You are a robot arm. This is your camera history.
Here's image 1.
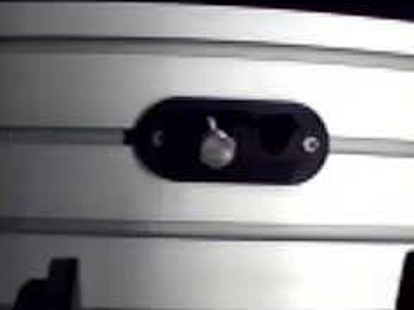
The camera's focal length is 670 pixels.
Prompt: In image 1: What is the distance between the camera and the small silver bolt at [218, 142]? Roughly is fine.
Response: Approximately 0.31 m.

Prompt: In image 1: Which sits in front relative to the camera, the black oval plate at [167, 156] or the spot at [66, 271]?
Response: That's the spot at [66, 271].

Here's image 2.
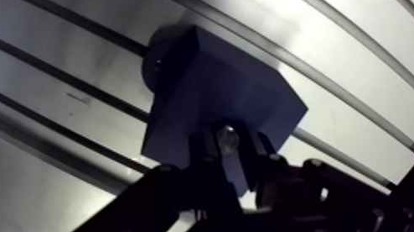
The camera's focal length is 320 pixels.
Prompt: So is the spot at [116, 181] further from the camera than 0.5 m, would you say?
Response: no

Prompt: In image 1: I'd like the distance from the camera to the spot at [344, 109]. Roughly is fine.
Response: Its depth is about 0.37 m.

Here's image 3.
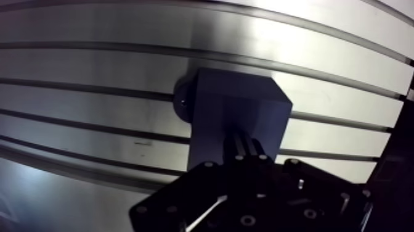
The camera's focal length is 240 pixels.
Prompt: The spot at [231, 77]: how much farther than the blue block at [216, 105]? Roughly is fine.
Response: It's 0.04 m farther away.

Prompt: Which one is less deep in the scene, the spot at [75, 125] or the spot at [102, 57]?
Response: Looks like the spot at [102, 57].

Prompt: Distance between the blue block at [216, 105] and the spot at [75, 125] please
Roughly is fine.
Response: Roughly 0.20 m.

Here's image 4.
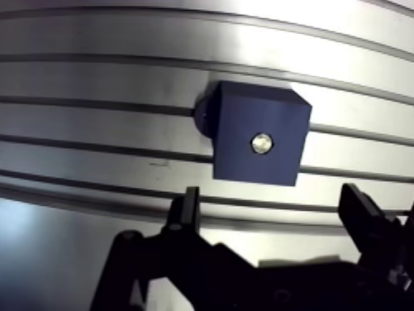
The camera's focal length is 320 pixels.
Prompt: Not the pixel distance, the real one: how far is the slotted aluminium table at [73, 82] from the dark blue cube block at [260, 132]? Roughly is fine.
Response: Around 0.20 m, point to point.

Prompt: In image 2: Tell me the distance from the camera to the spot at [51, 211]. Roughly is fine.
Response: Maybe 0.30 m.

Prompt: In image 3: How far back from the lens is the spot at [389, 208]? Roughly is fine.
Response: The camera is 1.65 m from the spot at [389, 208].

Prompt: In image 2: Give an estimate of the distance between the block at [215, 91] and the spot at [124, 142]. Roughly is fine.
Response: 0.13 m

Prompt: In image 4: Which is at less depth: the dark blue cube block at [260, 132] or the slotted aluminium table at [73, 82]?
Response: Pretty sure it's the dark blue cube block.

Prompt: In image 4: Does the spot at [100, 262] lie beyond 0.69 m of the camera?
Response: no

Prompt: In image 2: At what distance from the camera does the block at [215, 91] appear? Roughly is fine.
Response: It's 0.17 m away.

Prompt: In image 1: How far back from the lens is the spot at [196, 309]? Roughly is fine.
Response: Depth: 0.36 m.

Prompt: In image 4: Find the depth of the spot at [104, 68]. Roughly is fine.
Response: About 0.30 m.

